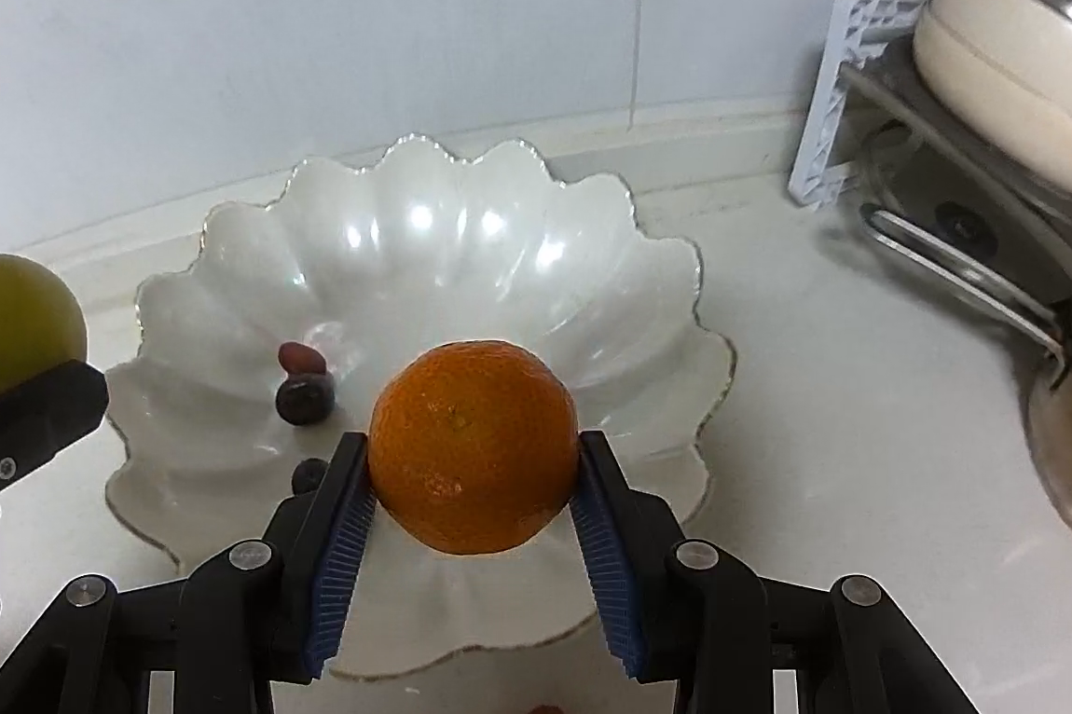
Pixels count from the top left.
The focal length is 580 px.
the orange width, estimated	4.0cm.
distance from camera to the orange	10.3cm.
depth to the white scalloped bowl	34.3cm.
